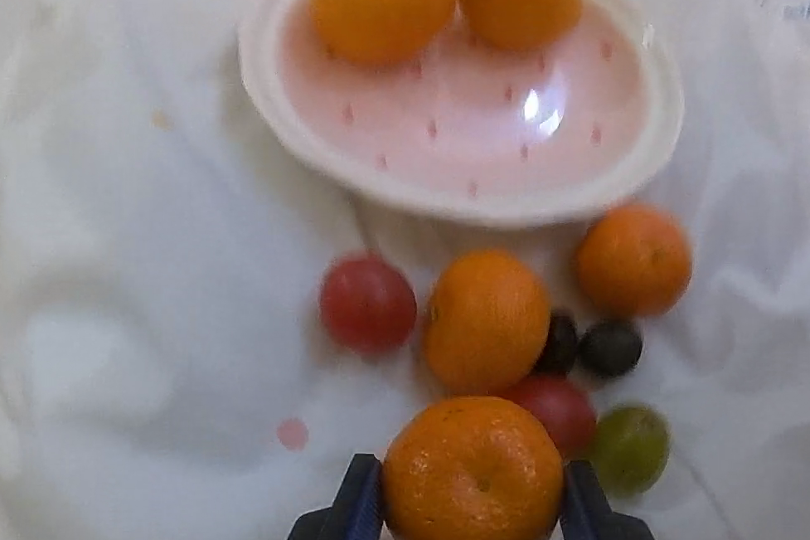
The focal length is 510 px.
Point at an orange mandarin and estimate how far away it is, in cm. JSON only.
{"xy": [472, 487], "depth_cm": 10.3}
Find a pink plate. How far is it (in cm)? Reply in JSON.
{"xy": [468, 143], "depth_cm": 20.7}
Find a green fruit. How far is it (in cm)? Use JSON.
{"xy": [629, 447], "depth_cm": 16.0}
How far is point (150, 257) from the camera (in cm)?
14.8
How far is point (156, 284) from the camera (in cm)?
14.8
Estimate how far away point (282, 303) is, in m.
0.166
